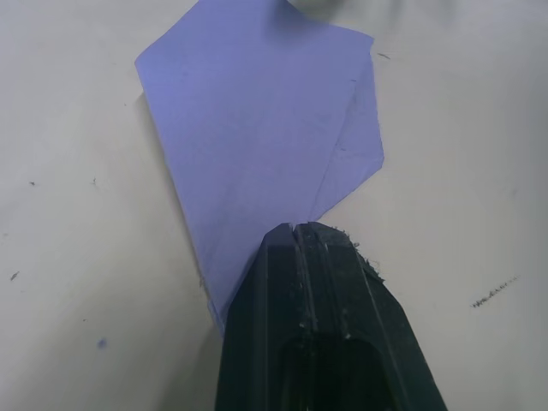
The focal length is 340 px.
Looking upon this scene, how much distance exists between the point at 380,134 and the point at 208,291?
0.265ft

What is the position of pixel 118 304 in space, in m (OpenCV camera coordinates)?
(-0.041, 0.026, 0.089)

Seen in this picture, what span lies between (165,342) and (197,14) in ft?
0.39

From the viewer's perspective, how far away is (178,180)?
97 millimetres

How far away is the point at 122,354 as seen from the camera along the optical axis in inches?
3.27

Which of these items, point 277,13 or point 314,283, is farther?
point 277,13

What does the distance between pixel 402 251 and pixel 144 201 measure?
0.265 ft

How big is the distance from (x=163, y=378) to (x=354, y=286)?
0.05 metres

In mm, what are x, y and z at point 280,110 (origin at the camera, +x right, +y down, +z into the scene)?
(2, -32, 114)

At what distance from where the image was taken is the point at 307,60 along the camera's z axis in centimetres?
12.7

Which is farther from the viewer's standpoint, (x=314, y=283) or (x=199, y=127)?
(x=199, y=127)

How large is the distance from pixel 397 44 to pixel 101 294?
154mm

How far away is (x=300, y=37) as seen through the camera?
13.1 centimetres

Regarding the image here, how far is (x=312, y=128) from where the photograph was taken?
113 mm

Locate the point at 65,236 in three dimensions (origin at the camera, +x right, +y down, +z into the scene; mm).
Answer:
(-61, 9, 97)

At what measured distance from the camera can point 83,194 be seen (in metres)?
0.10

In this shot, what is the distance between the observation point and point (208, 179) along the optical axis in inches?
3.86

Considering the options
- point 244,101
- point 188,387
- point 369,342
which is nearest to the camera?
point 369,342

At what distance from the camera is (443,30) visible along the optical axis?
166mm

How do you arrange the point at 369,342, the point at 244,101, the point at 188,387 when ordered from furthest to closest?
the point at 244,101 > the point at 188,387 > the point at 369,342

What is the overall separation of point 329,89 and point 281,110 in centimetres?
2.2

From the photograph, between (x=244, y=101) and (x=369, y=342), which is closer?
(x=369, y=342)

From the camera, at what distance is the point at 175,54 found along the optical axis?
0.12 meters
